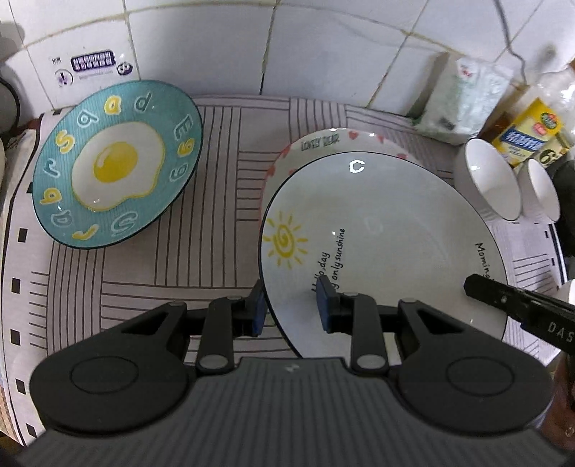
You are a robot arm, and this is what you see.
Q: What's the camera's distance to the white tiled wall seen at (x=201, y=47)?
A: 228 mm.
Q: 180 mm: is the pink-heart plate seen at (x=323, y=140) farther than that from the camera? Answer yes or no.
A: Yes.
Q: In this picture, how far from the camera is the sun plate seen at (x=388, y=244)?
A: 202 mm.
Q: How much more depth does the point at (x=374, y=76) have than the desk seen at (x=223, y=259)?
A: 66 mm.
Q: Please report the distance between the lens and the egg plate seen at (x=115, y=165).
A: 226 mm.
